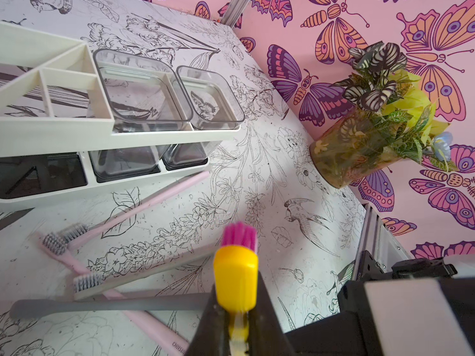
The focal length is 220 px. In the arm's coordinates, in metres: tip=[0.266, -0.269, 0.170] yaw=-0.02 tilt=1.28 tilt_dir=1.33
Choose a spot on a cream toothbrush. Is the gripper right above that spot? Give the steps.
Cream toothbrush: at (144, 277)
Going straight down, the gripper lands at: (139, 326)
Error right in the picture ≈ -0.007 m (measured parallel to the ground, though from here the point appears right of the landing spot)
Error up in the picture ≈ 0.035 m
Picture right, in the arm's axes = (cos(yaw), sin(yaw)) = (cos(-0.02), sin(-0.02)) = (1.000, -0.020)
Picture up, in the arm's axes = (-sin(yaw), cos(yaw)) = (0.020, 1.000)
Move = error right × picture right + error up × picture up = -0.007 × (1.000, -0.020) + 0.035 × (0.020, 1.000) = (-0.006, 0.035) m
Target = tip + move = (0.266, -0.269) + (-0.006, 0.035) = (0.260, -0.234) m
Length of the move = √((-0.006)² + 0.035²) = 0.036 m
Lined up (within 0.02 m)? 0.036 ≥ 0.02, so no
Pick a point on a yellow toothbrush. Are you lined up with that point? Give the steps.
Yellow toothbrush: at (235, 276)
Going straight down, the gripper lands at: (139, 326)
Error right in the picture ≈ -0.020 m (measured parallel to the ground, though from here the point appears right of the landing spot)
Error up in the picture ≈ -0.007 m (measured parallel to the ground, though from here the point appears above the landing spot)
Picture right, in the arm's axes = (cos(yaw), sin(yaw)) = (cos(-0.02), sin(-0.02)) = (1.000, -0.020)
Picture up, in the arm's axes = (-sin(yaw), cos(yaw)) = (0.020, 1.000)
Move = error right × picture right + error up × picture up = -0.020 × (1.000, -0.020) + (-0.007) × (0.020, 1.000) = (-0.020, -0.007) m
Target = tip + move = (0.266, -0.269) + (-0.020, -0.007) = (0.246, -0.276) m
Length of the move = √((-0.020)² + (-0.007)²) = 0.021 m
Lined up (within 0.02 m)? 0.021 ≥ 0.02, so no
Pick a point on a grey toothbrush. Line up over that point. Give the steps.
Grey toothbrush: at (103, 304)
Going straight down, the gripper lands at: (139, 326)
Error right in the picture ≈ -0.034 m
Error up in the picture ≈ 0.011 m
Picture right, in the arm's axes = (cos(yaw), sin(yaw)) = (cos(-0.02), sin(-0.02)) = (1.000, -0.020)
Picture up, in the arm's axes = (-sin(yaw), cos(yaw)) = (0.020, 1.000)
Move = error right × picture right + error up × picture up = -0.034 × (1.000, -0.020) + 0.011 × (0.020, 1.000) = (-0.034, 0.012) m
Target = tip + move = (0.266, -0.269) + (-0.034, 0.012) = (0.232, -0.257) m
Length of the move = √((-0.034)² + 0.012²) = 0.036 m
Lined up to begin with (within 0.02 m)? 0.036 ≥ 0.02, so no
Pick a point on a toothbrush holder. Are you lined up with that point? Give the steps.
Toothbrush holder: at (43, 136)
Going straight down, the gripper lands at: (139, 326)
Error right in the picture ≈ -0.108 m
Error up in the picture ≈ 0.074 m
Picture right, in the arm's axes = (cos(yaw), sin(yaw)) = (cos(-0.02), sin(-0.02)) = (1.000, -0.020)
Picture up, in the arm's axes = (-sin(yaw), cos(yaw)) = (0.020, 1.000)
Move = error right × picture right + error up × picture up = -0.108 × (1.000, -0.020) + 0.074 × (0.020, 1.000) = (-0.107, 0.076) m
Target = tip + move = (0.266, -0.269) + (-0.107, 0.076) = (0.159, -0.193) m
Length of the move = √((-0.107)² + 0.076²) = 0.131 m
Lined up (within 0.02 m)? 0.131 ≥ 0.02, so no
